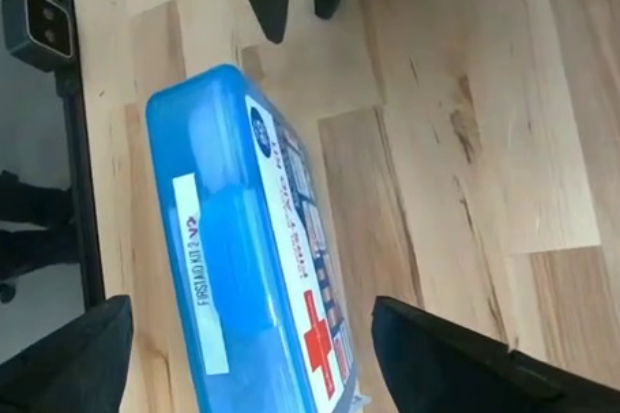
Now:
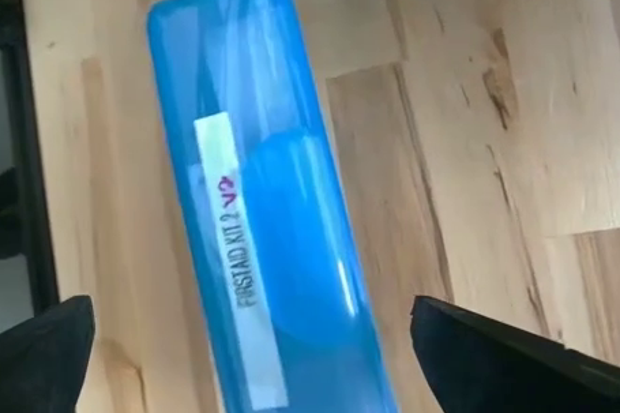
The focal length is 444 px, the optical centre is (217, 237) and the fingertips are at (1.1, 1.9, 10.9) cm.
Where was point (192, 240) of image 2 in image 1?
[171, 259]
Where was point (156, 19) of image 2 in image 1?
[152, 105]
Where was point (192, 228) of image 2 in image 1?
[171, 250]
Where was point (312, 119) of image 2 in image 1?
[250, 177]
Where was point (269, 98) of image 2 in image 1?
[222, 162]
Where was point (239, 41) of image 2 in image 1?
[205, 121]
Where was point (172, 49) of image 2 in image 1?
[160, 128]
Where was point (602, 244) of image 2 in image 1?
[555, 263]
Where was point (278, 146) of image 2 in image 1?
[225, 196]
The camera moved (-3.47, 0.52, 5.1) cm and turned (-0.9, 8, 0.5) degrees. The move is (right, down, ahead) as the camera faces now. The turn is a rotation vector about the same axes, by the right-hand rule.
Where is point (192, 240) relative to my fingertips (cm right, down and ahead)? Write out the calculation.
Match in image 1: (171, 259)
Lens distortion: small
With the camera's turn undone = (171, 259) rotated by (0.9, -8, -0.5) degrees = (107, 253)
Shift in x = 107 - 192 = -85 px
Pixels from centre = 107 - 217 = -110 px
Depth = (focal length * move right - pixels from centre * move ahead) / shift = (444 * (-3.47) - (-110) * 5.1) / (-85) = (-1540.68 - (-561)) / (-85) = -979.68 / (-85) = 11.5 cm
Right of the camera = (x - centre x) * depth / focal length = (192 - 217) * 11.5 / 444 = -0.6 cm
Down from the camera = (y - centre y) * depth / focal length = (240 - 237) * 11.5 / 444 = 0.1 cm
Offset = (right, down, depth) - fingertips = (-0.6, 0.1, 11.5) - (1.1, 1.9, 10.9) = (-1.7, -1.8, 0.6) cm
Between the fingers? maybe
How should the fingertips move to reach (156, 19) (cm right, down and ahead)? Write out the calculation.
Match in image 1: (152, 105)
Lens distortion: small
With the camera's turn undone = (152, 105) rotated by (0.9, -8, -0.5) degrees = (85, 94)
Shift in y = 94 - 19 = 75 px
Pixels from centre = 94 - 237 = -143 px
Depth = (focal length * move down - pixels from centre * move ahead) / shift = (444 * 0.52 - (-143) * 5.1) / 75 = (230.88 - (-729.3)) / 75 = 960.18 / 75 = 12.8 cm
Right of the camera = (x - centre x) * depth / focal length = (156 - 217) * 12.8 / 444 = -1.8 cm
Down from the camera = (y - centre y) * depth / focal length = (19 - 237) * 12.8 / 444 = -6.3 cm
Offset = (right, down, depth) - fingertips = (-1.8, -6.3, 12.8) - (1.1, 1.9, 10.9) = (-2.9, -8.2, 1.9) cm
Between the fingers? no
